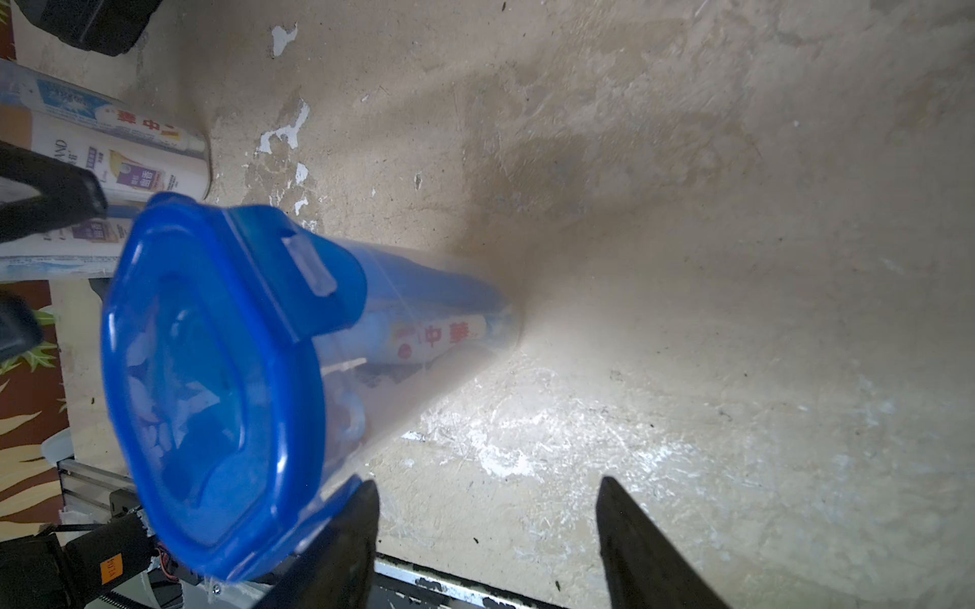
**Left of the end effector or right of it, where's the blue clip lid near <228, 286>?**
left

